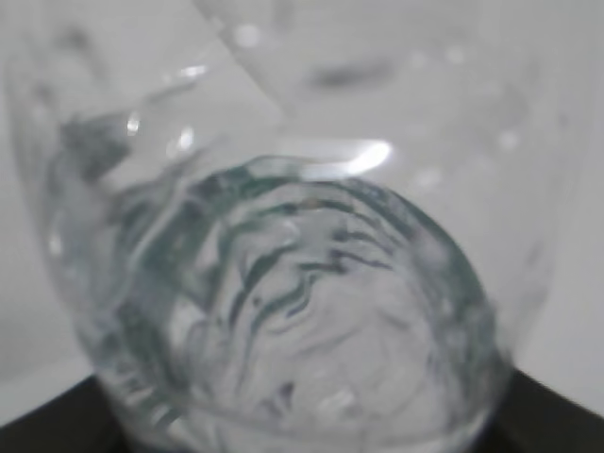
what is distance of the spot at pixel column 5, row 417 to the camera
Roughly 0.199 m.

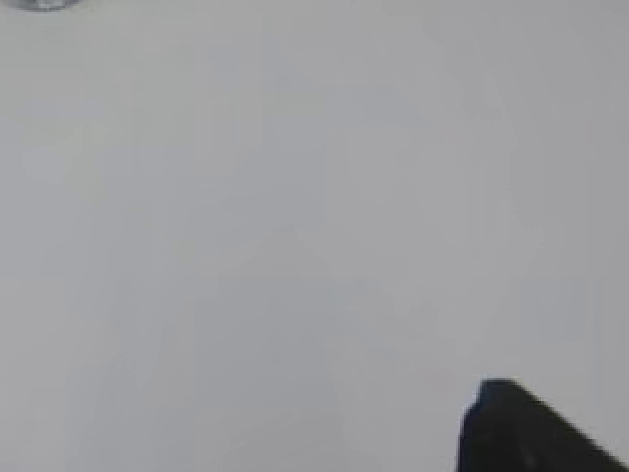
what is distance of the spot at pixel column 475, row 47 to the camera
Roughly 0.499 m.

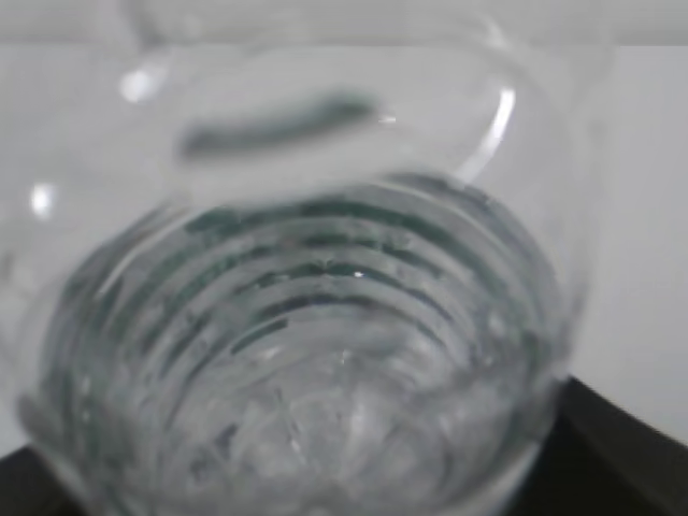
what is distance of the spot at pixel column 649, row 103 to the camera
Roughly 0.277 m.

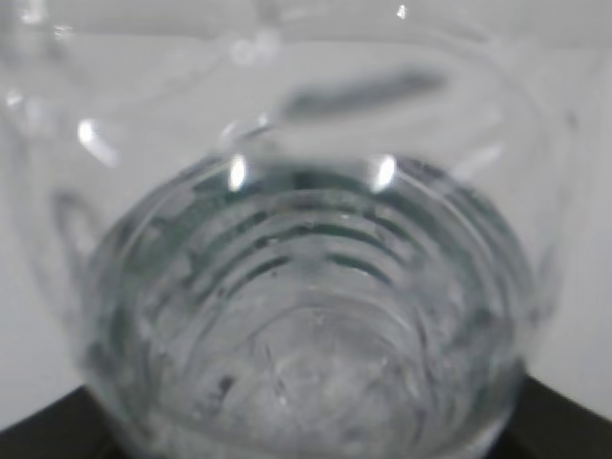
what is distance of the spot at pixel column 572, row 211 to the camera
Roughly 0.205 m.

